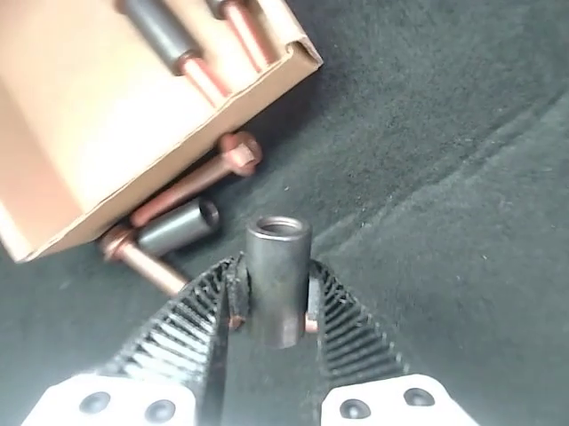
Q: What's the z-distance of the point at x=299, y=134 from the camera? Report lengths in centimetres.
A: 17.1 cm
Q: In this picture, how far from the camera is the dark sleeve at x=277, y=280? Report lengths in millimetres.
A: 115 mm
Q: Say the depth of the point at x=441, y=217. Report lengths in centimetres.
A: 16.0 cm
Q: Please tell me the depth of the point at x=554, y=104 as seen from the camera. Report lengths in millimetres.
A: 139 mm
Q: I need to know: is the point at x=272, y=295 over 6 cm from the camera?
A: yes
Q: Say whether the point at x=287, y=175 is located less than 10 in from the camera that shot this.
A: yes
